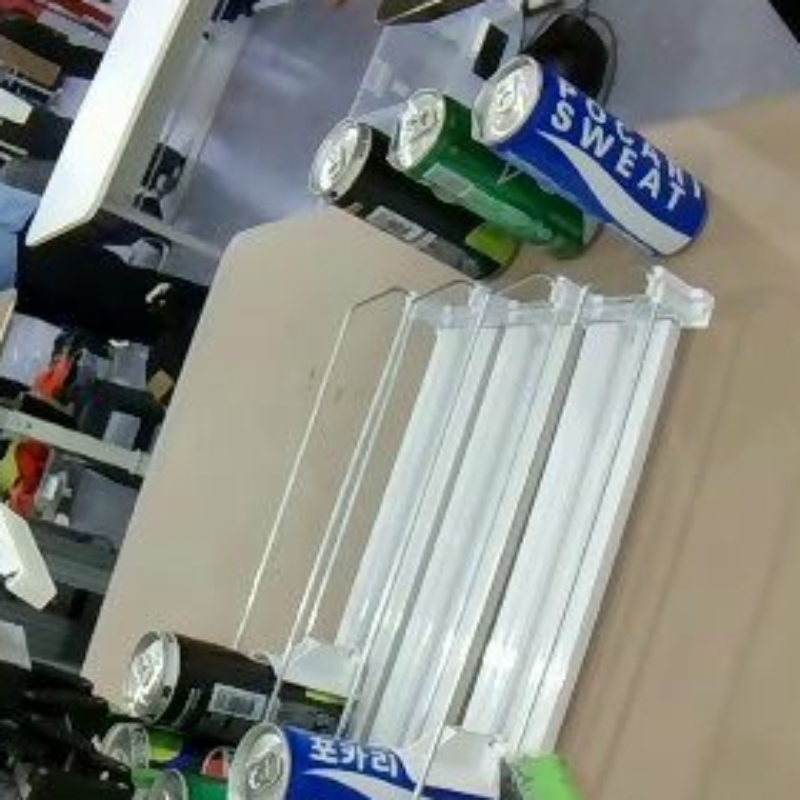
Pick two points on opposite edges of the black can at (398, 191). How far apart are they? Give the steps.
True span ≈ 14.0 cm
Edge pixels: (322, 151), (514, 252)
Span in the image = √((514 − 322)² + (252 − 151)²) = 217 px
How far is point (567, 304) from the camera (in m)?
0.60
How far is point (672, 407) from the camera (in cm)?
51.7
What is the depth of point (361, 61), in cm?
298.2
